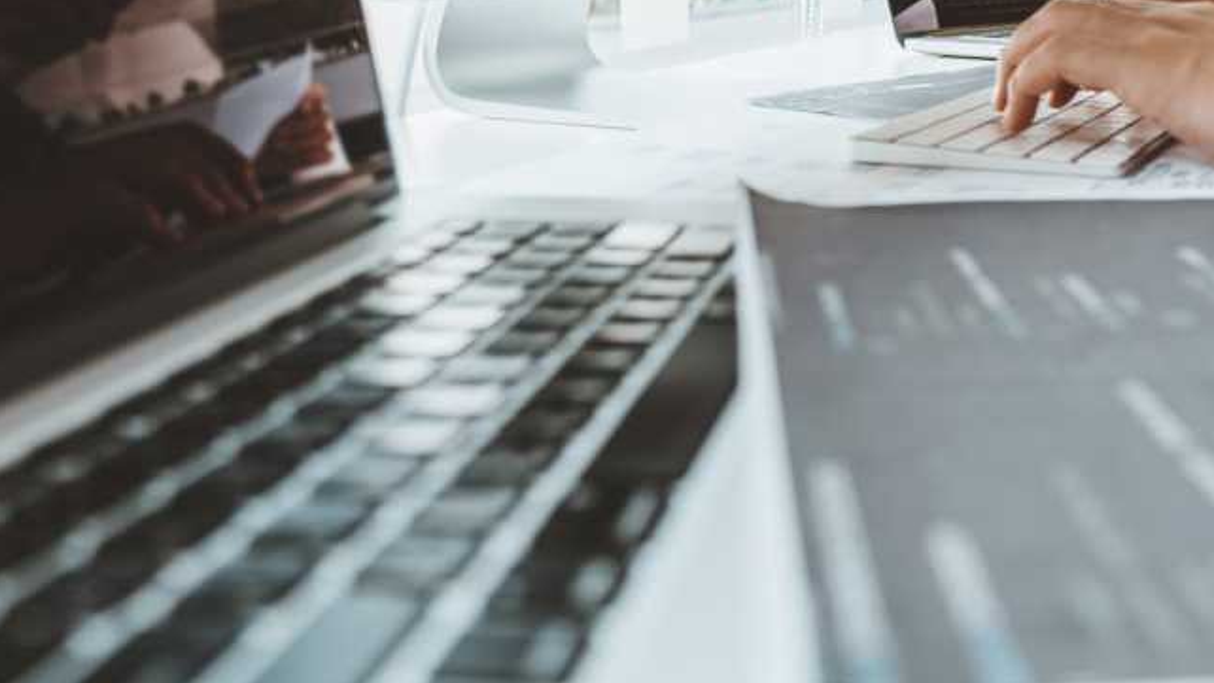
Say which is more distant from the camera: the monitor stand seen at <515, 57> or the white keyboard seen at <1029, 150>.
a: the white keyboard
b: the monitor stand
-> b
